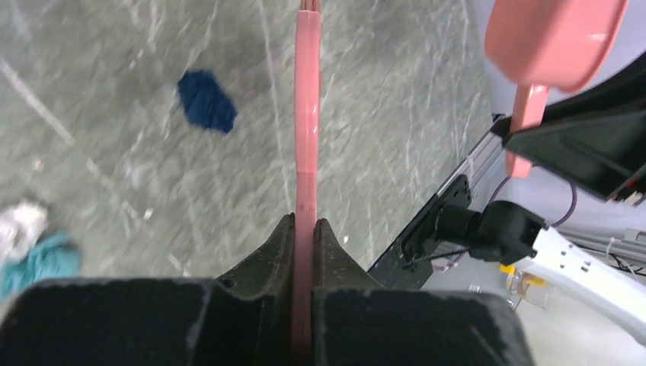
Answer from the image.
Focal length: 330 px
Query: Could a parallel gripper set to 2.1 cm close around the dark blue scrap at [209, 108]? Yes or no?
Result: No.
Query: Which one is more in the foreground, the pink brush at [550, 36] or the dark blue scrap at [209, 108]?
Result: The pink brush.
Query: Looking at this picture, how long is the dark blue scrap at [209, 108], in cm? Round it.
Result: Roughly 6 cm.
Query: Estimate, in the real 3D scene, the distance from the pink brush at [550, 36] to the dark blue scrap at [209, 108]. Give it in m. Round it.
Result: Roughly 0.25 m.
